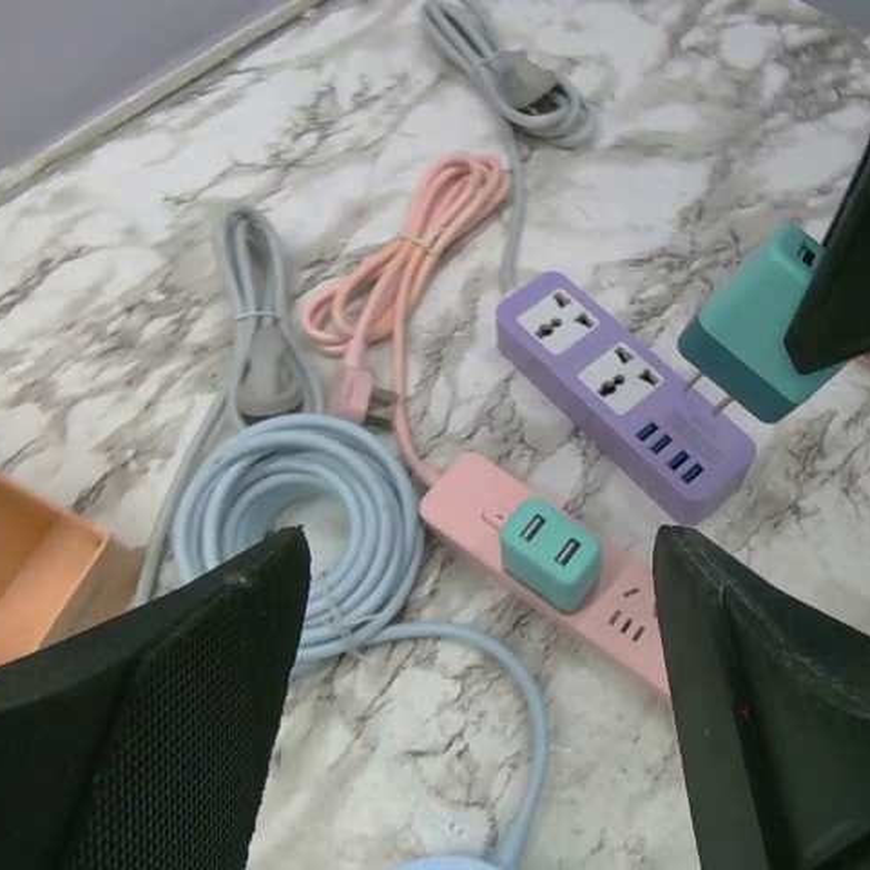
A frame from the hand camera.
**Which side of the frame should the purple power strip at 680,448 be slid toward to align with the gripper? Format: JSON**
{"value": "left"}

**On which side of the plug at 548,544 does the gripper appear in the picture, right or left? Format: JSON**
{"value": "left"}

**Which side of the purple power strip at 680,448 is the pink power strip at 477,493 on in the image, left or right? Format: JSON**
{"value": "left"}

